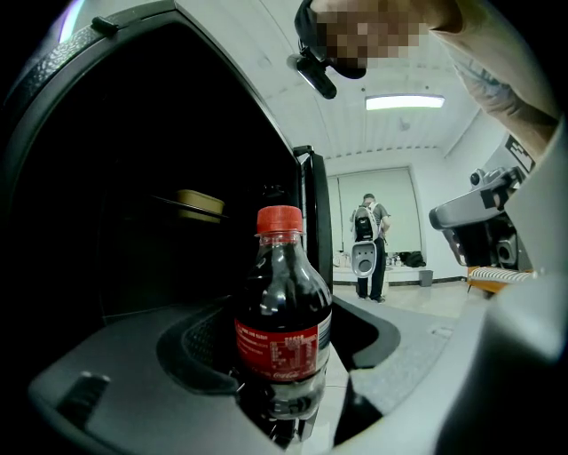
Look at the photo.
How far back from the lens is the spot at (389, 166) in cm? Round it. Spell it out.
=> two hundred forty-five centimetres
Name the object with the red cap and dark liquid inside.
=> A bottle of cola
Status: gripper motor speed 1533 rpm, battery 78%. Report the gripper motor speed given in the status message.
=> The gripper motor speed is 1533 rpm.
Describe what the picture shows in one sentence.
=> A wide-angle view shows a gripper around a soda bottle beside a dark open compartment, with a person standing in a white room behind.
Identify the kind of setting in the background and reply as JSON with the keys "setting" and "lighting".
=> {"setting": "indoor room with white walls", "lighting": "bright ceiling light"}
